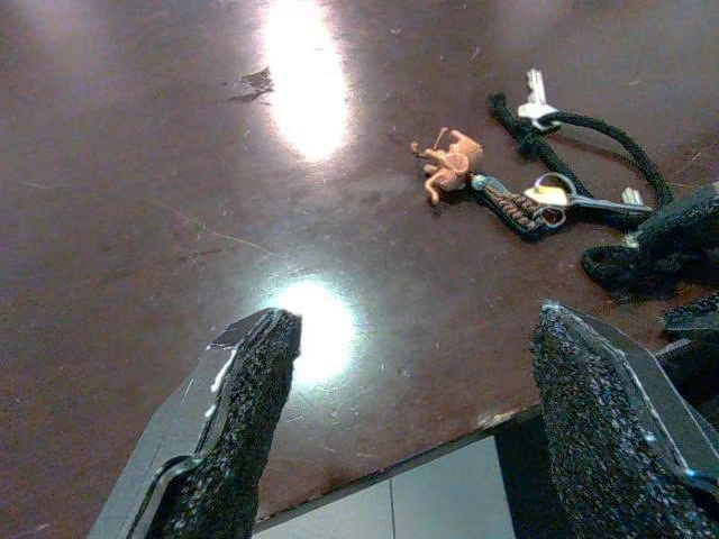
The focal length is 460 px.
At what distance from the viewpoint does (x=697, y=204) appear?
0.169 meters

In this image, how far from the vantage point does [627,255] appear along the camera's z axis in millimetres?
176

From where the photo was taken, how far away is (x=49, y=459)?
0.492 ft

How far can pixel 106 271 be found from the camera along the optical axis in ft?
0.649

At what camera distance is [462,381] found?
0.506 feet

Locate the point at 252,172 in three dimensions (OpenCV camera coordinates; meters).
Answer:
(-0.056, -0.049, 0.230)

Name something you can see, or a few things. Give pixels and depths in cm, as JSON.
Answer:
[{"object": "keys", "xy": [528, 202], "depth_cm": 19.1}]

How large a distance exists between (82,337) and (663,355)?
21.4 centimetres

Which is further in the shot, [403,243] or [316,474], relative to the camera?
[403,243]

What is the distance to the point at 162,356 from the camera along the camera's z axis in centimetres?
16.9

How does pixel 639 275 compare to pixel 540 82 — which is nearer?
pixel 639 275

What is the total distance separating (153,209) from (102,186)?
0.128 feet

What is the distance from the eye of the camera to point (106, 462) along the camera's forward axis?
0.483 feet

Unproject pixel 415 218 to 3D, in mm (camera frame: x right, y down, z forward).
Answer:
(23, -22, 201)

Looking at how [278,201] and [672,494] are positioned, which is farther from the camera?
[278,201]

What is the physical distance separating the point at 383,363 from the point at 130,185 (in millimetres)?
164

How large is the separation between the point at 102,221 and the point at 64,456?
4.39 inches

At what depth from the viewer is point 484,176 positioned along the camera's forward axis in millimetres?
206
